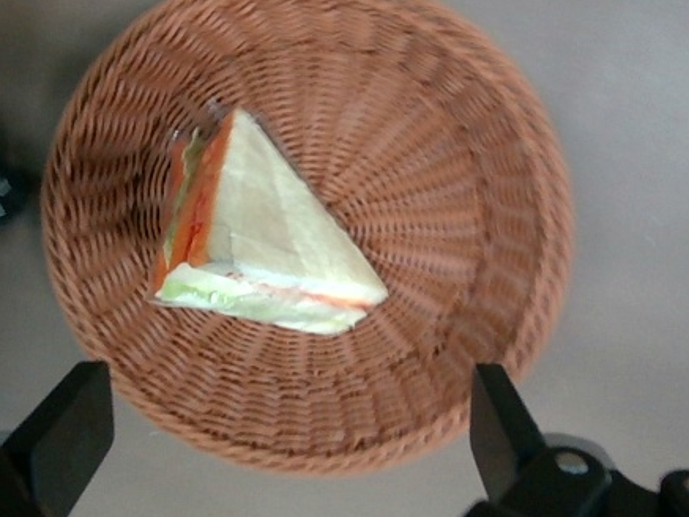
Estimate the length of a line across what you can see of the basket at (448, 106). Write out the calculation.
True size ≈ 28.8 cm
Edges: (127, 398), (486, 39)
Apparent size = √((486 − 127)² + (398 − 39)²) = 508 px
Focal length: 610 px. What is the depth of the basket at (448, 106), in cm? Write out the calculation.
Distance = focal length × true size / apparent size = 610 × 28.8 / 508 = 34.6 cm
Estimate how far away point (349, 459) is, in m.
0.36
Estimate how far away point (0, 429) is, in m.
0.44
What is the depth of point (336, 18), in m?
0.33
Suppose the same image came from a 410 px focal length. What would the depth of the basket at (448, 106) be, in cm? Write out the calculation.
Distance = focal length × true size / apparent size = 410 × 28.8 / 508 = 23.2 cm
